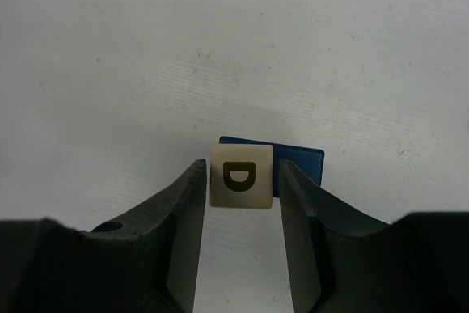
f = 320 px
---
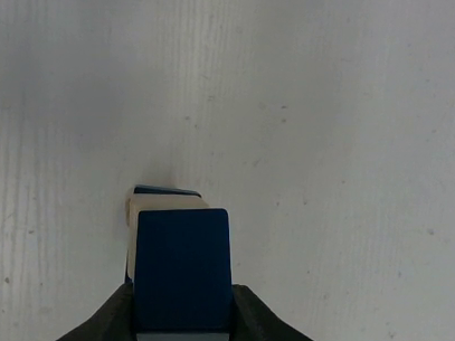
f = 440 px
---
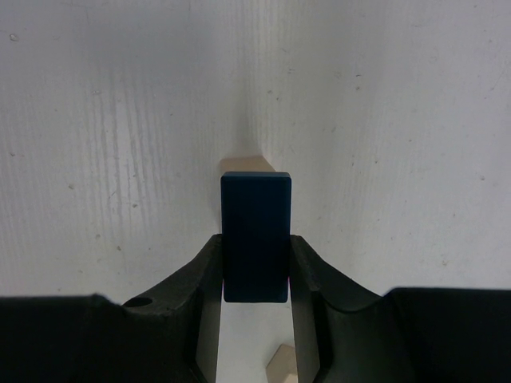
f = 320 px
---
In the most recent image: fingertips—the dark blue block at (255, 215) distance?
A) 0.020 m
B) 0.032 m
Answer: A) 0.020 m
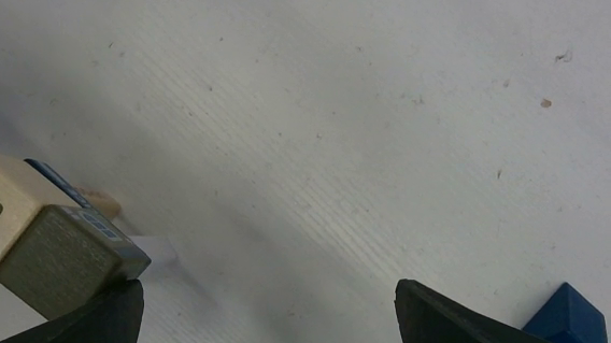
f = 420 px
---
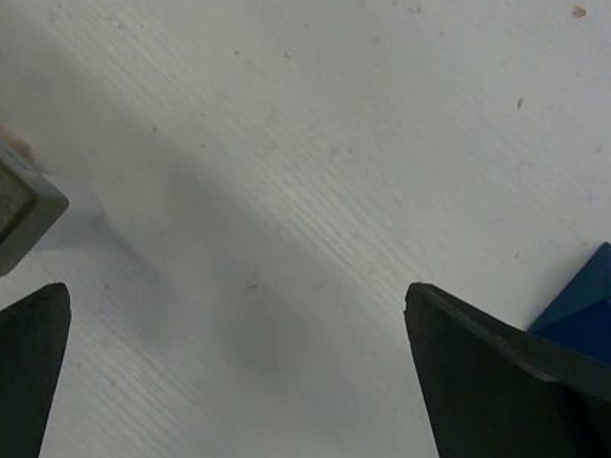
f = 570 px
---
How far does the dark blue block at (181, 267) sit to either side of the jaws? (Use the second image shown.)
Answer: 0.001 m left
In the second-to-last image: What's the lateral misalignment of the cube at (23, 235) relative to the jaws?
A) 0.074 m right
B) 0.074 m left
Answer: B) 0.074 m left
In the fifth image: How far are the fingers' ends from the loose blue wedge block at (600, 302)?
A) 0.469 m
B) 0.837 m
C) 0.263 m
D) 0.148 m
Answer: D) 0.148 m
